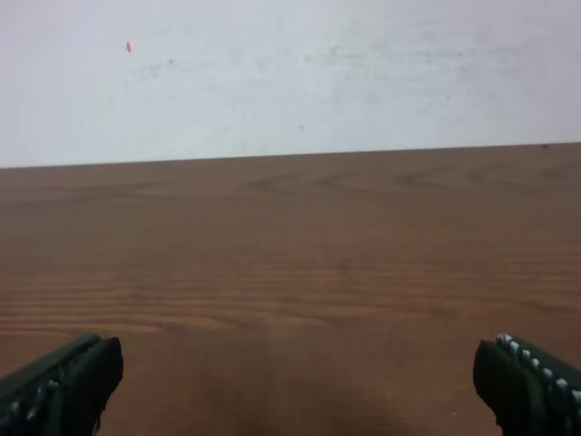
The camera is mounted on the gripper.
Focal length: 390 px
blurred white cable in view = no
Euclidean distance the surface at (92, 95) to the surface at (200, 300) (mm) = 385
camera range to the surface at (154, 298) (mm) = 355
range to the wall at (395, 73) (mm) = 555
